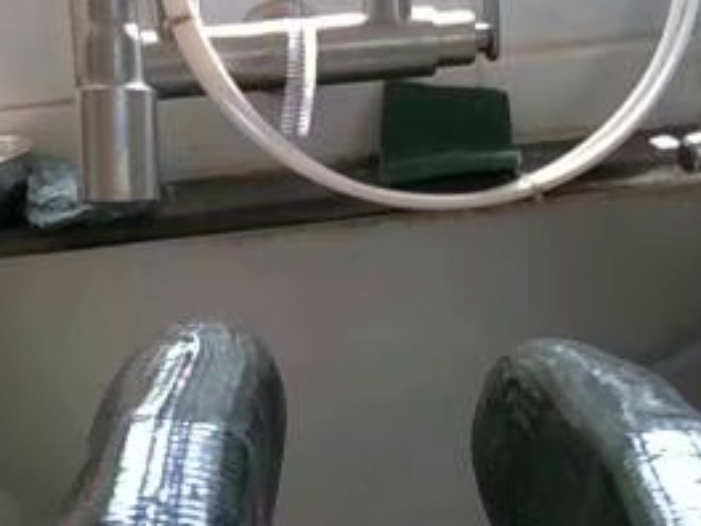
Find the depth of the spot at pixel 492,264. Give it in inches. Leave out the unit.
19.3
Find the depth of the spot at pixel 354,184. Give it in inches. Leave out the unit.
18.0
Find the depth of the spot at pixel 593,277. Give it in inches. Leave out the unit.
19.5
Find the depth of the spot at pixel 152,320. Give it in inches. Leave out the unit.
19.1
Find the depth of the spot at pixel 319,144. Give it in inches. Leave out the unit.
20.0
